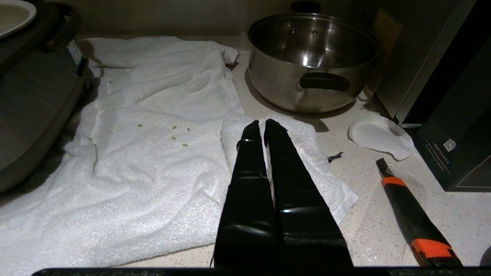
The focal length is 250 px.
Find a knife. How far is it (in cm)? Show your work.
Pixel: (414, 214)
Edges: (398, 226), (424, 210)
Span in pixels = sqrt((424 - 398)**2 + (226 - 210)**2) = 31 px
Actual span ~ 3.8 cm
Distance from the camera = focal length * actual span / span in pixels = 250 * 3.8 / 31 = 30.6 cm
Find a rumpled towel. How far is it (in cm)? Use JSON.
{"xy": [153, 126], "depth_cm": 43.2}
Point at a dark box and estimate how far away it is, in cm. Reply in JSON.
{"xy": [456, 126], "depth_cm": 35.8}
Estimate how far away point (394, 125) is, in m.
0.44
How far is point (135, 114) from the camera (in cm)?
45.1
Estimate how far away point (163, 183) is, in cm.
35.1
